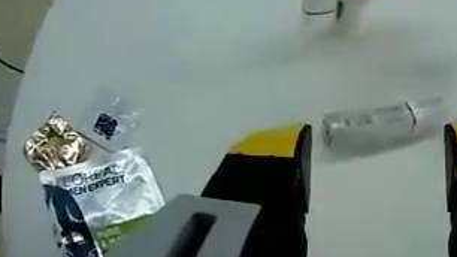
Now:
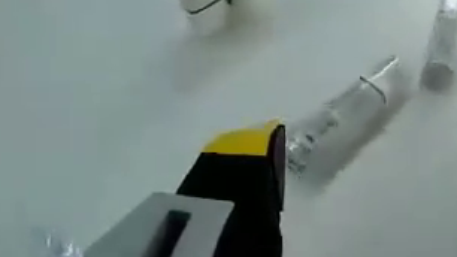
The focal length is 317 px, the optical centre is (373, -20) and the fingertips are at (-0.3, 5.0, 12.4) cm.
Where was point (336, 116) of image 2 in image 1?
[375, 119]
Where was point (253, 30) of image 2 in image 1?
[349, 42]
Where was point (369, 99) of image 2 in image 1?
[404, 121]
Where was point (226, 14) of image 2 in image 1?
[332, 23]
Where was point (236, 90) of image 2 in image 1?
[316, 76]
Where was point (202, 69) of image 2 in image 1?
[294, 58]
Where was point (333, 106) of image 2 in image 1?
[376, 112]
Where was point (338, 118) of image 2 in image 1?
[375, 121]
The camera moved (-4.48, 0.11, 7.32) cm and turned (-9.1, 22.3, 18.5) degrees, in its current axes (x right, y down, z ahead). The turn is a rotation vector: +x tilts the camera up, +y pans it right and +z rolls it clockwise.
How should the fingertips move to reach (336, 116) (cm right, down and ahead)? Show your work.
Same point in image 1: (375, 119)
Lens distortion: too large to triangulate
Depth: about 20.2 cm
Right of the camera: about -2.5 cm
Down from the camera: about 9.3 cm
Offset = (right, down, depth) - fingertips = (-2.5, 9.3, 20.2) - (-0.3, 5.0, 12.4) = (-2.2, 4.3, 7.8) cm
Is that point where the fingertips would close? no
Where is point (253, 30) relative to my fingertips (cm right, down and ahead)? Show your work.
Same point in image 1: (349, 42)
Lens distortion: too large to triangulate
Depth: about 29.0 cm
Right of the camera: about -11.8 cm
Down from the camera: about 4.9 cm
Offset = (right, down, depth) - fingertips = (-11.8, 4.9, 29.0) - (-0.3, 5.0, 12.4) = (-11.5, -0.1, 16.6) cm
Is that point where the fingertips would close? no
